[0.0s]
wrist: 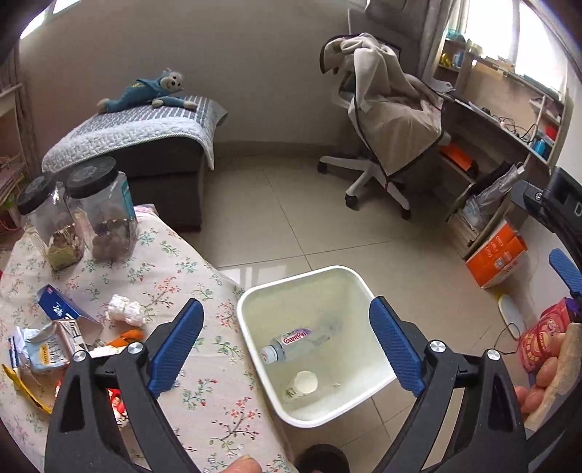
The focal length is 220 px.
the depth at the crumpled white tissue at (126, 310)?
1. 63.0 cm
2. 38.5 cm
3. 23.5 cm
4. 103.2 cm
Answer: 3
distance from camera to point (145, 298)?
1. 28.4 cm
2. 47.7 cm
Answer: 1
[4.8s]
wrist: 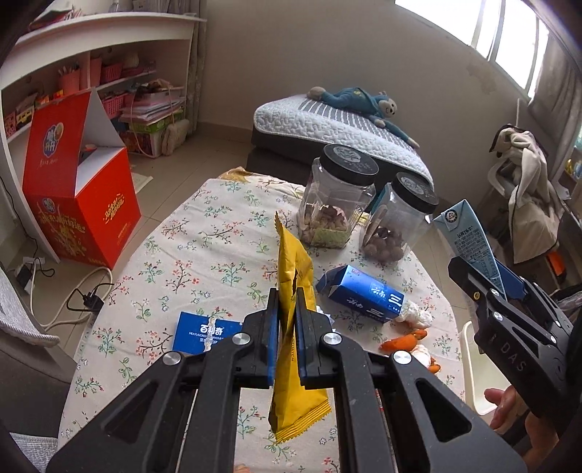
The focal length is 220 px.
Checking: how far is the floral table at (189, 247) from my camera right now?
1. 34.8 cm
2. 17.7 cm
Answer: 1
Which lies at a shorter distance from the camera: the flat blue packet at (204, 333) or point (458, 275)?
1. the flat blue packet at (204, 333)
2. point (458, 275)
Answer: 2
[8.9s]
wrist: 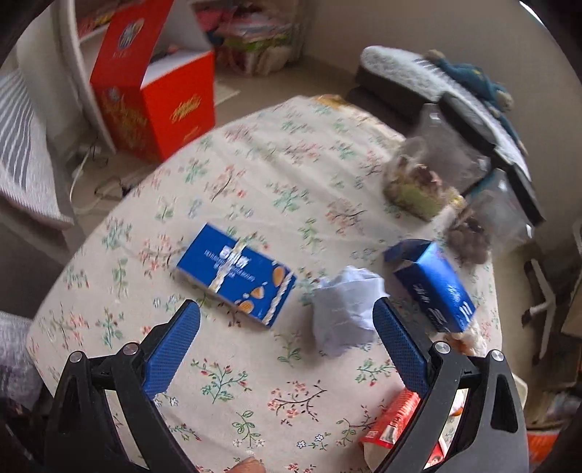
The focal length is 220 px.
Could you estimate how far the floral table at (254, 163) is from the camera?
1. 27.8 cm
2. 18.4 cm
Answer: 1
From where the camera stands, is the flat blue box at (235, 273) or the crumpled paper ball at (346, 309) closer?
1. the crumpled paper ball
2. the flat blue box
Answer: 1
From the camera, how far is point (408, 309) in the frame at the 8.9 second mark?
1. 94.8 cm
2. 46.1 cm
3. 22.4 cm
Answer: 3
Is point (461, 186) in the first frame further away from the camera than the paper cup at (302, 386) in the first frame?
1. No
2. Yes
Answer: 2
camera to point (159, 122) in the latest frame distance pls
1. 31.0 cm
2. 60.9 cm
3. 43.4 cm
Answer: 3
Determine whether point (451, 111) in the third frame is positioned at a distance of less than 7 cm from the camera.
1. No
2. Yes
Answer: 1
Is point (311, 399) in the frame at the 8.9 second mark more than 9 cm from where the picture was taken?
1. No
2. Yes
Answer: 2
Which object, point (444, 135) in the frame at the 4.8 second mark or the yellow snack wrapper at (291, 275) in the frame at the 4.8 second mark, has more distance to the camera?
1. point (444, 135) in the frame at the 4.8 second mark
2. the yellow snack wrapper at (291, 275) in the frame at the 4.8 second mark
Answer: 1
